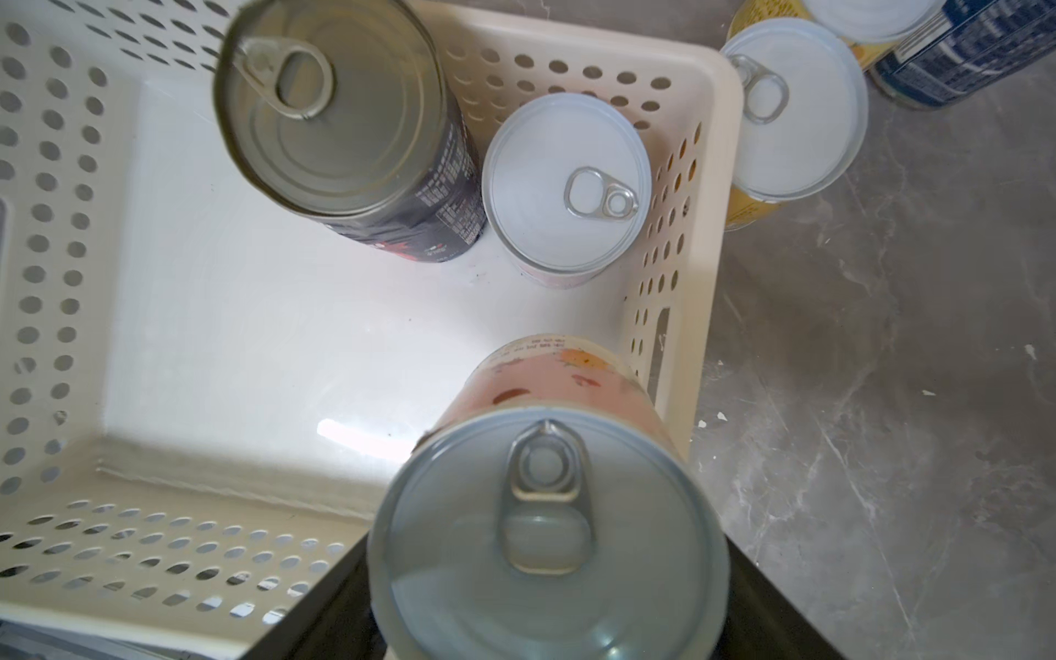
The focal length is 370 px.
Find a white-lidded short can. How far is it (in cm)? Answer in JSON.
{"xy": [566, 184], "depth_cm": 16.7}
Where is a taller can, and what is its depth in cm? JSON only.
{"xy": [346, 136], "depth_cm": 12.1}
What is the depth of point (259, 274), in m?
0.228
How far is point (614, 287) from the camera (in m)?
0.228
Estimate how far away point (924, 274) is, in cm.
23.1
